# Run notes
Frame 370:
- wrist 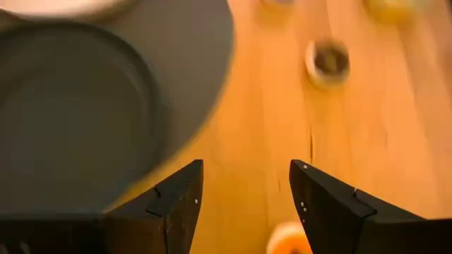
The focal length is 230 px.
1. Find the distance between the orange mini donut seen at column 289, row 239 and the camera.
Approximately 201 mm.
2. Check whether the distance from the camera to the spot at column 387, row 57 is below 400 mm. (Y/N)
Y.
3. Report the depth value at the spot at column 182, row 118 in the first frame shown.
Approximately 221 mm.
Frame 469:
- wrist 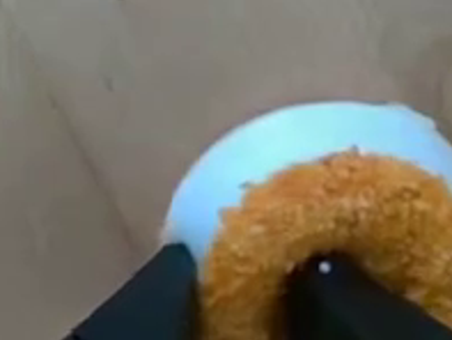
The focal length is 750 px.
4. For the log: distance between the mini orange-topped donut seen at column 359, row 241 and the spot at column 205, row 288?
Approximately 20 mm.
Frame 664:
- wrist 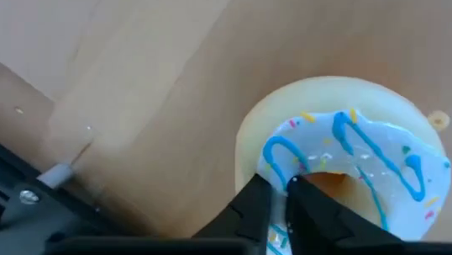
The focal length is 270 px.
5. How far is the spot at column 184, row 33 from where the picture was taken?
Approximately 114 mm.
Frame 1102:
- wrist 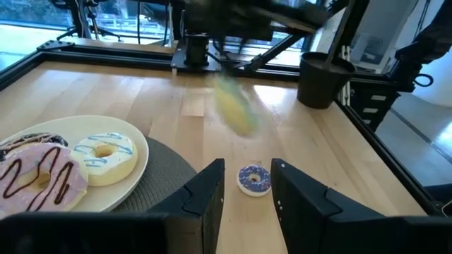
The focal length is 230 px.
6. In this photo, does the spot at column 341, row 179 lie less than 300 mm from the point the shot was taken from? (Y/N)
N.
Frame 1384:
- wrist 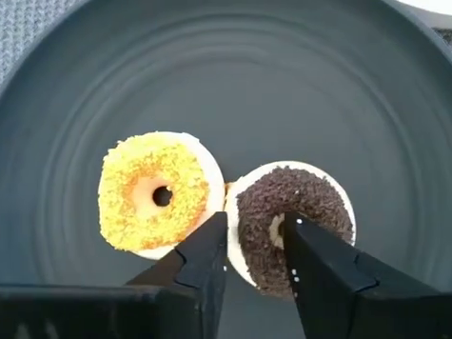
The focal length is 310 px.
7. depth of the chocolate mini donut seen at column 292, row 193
Approximately 105 mm.
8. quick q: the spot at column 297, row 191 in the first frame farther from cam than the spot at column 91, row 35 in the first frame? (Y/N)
N.
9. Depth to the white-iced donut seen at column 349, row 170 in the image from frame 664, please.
Approximately 87 mm.
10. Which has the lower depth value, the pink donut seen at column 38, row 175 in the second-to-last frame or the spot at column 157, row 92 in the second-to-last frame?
The pink donut seen at column 38, row 175 in the second-to-last frame.
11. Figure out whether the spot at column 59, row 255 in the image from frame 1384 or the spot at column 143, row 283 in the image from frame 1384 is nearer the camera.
The spot at column 143, row 283 in the image from frame 1384.
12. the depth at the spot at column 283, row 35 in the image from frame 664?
Approximately 106 mm.
